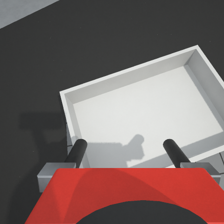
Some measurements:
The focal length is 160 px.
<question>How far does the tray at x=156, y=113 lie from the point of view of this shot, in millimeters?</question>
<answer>The depth is 259 mm.</answer>
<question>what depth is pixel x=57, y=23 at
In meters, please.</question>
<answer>0.361 m.</answer>
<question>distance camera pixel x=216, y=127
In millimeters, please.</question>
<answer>That's 240 mm.</answer>
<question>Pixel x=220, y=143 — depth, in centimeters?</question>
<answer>About 23.2 cm from the camera.</answer>
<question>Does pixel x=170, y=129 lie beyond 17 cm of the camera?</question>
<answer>yes</answer>
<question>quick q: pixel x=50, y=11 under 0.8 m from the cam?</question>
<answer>yes</answer>
